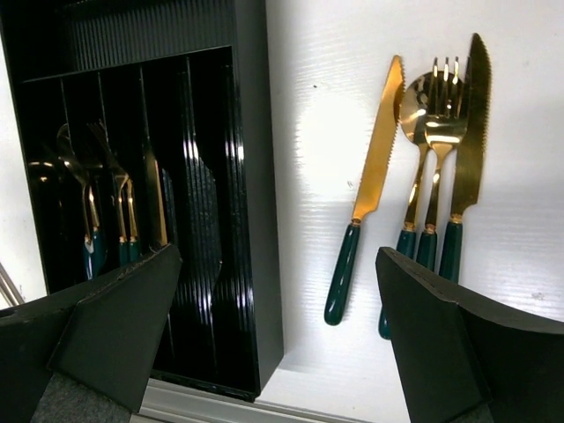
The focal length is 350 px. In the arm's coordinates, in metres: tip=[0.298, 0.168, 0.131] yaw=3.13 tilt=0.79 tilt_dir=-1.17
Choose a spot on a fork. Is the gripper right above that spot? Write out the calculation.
Fork: at (447, 123)
Where the gripper would land: (342, 210)
Error right in the picture ≈ 0.067 m
Error up in the picture ≈ 0.060 m
Picture right, in the arm's axes = (cos(yaw), sin(yaw)) = (cos(3.13), sin(3.13)) = (-1.000, 0.012)
Picture up, in the arm's axes = (-sin(yaw), cos(yaw)) = (-0.012, -1.000)
Move = error right × picture right + error up × picture up = 0.067 × (-1.000, 0.012) + 0.060 × (-0.012, -1.000) = (-0.068, -0.059) m
New position = tip + move = (0.298, 0.168) + (-0.068, -0.059) = (0.230, 0.109) m
Distance to move = √((-0.068)² + (-0.059)²) = 0.090 m
Lined up (within 0.02 m)? 0.090 ≥ 0.02, so no
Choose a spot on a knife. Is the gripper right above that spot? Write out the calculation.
Knife: at (374, 171)
Where the gripper would land: (342, 210)
Error right in the picture ≈ 0.023 m
Error up in the picture ≈ 0.029 m
Picture right, in the arm's axes = (cos(yaw), sin(yaw)) = (cos(3.13), sin(3.13)) = (-1.000, 0.012)
Picture up, in the arm's axes = (-sin(yaw), cos(yaw)) = (-0.012, -1.000)
Move = error right × picture right + error up × picture up = 0.023 × (-1.000, 0.012) + 0.029 × (-0.012, -1.000) = (-0.023, -0.029) m
New position = tip + move = (0.298, 0.168) + (-0.023, -0.029) = (0.275, 0.139) m
Distance to move = √((-0.023)² + (-0.029)²) = 0.037 m
Lined up (within 0.02 m)? 0.037 ≥ 0.02, so no
